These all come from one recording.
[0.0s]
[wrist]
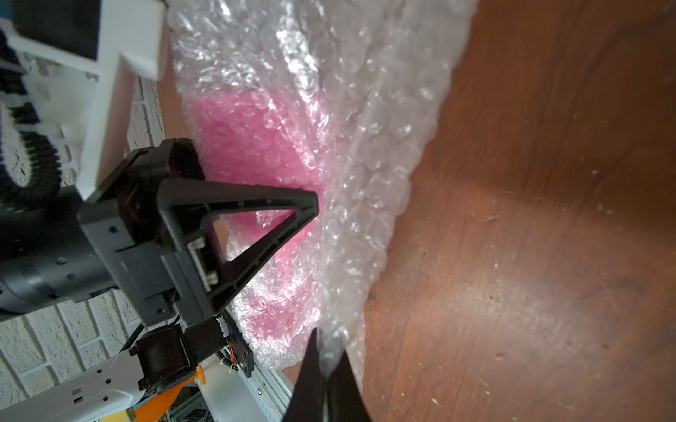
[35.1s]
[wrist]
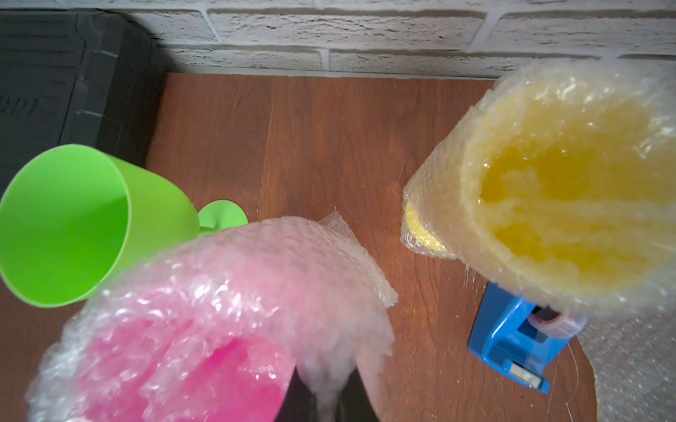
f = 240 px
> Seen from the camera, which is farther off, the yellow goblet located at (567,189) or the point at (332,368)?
yellow goblet located at (567,189)
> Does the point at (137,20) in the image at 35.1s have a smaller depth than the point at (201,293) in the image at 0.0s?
nope
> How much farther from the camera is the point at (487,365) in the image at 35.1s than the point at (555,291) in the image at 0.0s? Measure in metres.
0.136
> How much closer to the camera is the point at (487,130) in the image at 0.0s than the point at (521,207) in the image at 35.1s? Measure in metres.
0.021
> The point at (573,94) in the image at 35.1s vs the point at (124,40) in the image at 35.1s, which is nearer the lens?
point at (573,94) in the image at 35.1s
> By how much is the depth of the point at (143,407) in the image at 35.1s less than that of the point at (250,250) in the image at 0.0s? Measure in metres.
0.046
